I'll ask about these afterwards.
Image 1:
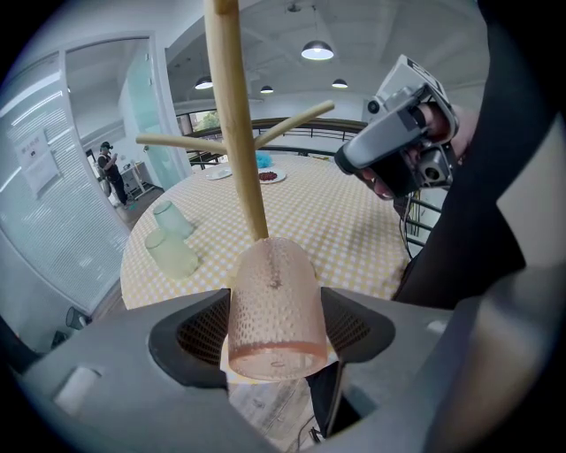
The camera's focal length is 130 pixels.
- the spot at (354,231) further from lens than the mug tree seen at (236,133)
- Yes
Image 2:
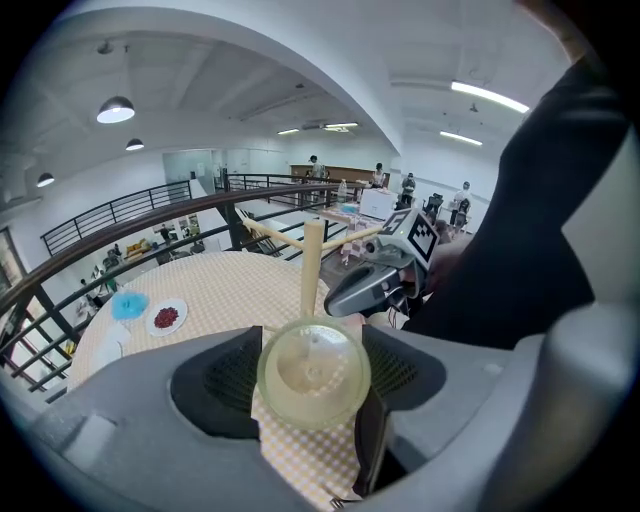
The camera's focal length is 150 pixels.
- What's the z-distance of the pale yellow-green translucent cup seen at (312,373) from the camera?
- About 3.0 in
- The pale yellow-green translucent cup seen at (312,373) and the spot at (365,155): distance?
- About 259.1 in
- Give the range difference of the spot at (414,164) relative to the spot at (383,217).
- About 115.9 in
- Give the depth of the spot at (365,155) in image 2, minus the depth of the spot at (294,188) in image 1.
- 180.4 in
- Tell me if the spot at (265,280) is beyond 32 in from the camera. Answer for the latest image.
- No
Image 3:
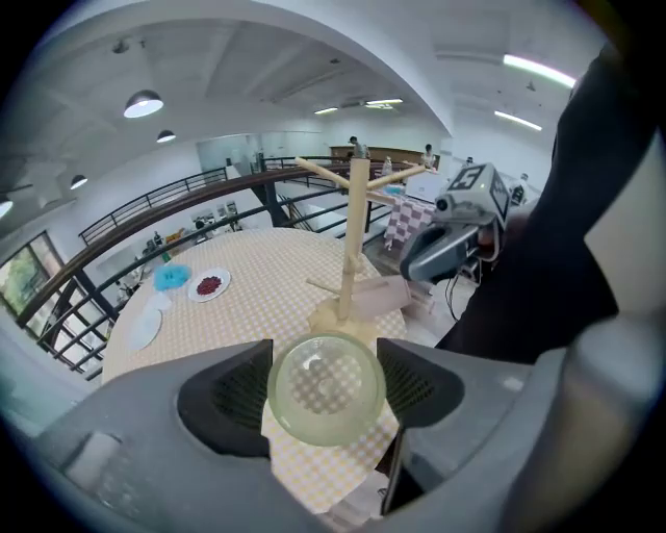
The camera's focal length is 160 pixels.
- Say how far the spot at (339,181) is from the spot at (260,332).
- About 14.3 in
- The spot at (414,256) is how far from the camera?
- About 6.8 in
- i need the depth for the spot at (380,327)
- About 14.3 in
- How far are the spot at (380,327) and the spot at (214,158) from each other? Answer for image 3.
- About 281.8 in
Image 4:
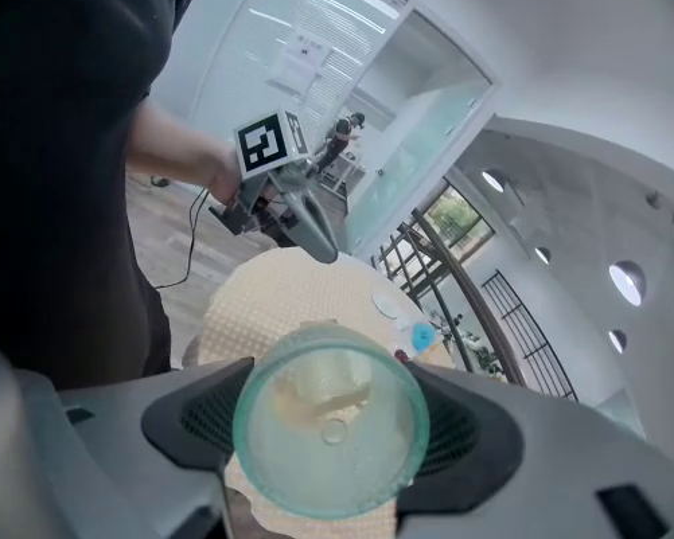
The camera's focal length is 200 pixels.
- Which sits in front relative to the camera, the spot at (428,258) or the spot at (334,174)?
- The spot at (334,174)
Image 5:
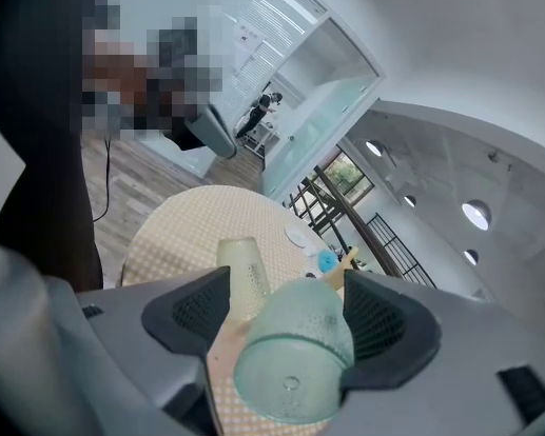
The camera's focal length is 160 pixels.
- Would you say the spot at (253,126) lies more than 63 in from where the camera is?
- Yes
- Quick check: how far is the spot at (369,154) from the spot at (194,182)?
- About 207.5 in
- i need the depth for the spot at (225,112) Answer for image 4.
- About 51.2 in
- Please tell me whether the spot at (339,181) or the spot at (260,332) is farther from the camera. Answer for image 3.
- The spot at (260,332)
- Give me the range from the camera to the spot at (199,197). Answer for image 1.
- About 18.9 in
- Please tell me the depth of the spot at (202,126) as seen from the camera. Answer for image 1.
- About 175.3 in
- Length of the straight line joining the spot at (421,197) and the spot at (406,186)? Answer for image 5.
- About 35.5 in
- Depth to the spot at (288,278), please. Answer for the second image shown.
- About 22.9 in
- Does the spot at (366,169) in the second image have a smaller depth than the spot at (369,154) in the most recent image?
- No
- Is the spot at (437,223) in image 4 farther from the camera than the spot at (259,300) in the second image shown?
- Yes
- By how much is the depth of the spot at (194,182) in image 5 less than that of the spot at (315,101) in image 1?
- 106.8 in
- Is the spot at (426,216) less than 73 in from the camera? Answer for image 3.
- Yes
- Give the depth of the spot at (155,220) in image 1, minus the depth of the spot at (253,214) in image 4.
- 6.2 in
